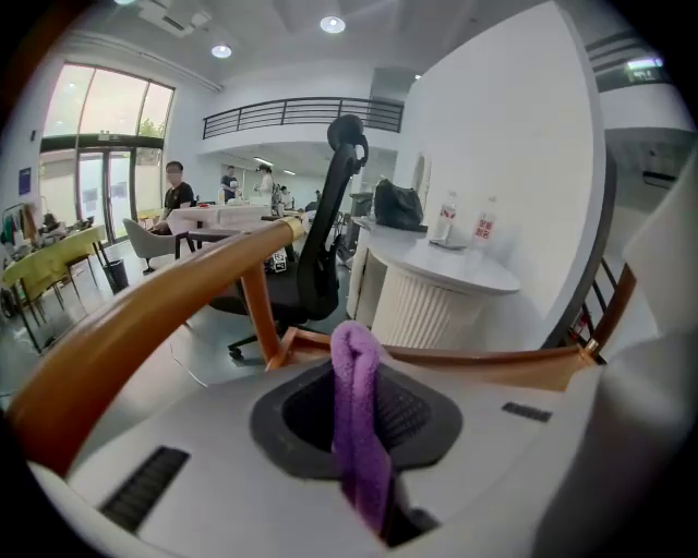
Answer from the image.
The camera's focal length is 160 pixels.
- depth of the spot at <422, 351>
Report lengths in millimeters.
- 184 millimeters
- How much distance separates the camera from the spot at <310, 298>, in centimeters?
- 57.6 centimeters
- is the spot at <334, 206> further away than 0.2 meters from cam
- yes
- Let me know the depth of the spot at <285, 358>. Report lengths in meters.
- 0.158 meters
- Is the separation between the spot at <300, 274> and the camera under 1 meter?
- yes
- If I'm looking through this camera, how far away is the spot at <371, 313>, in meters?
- 1.106 meters
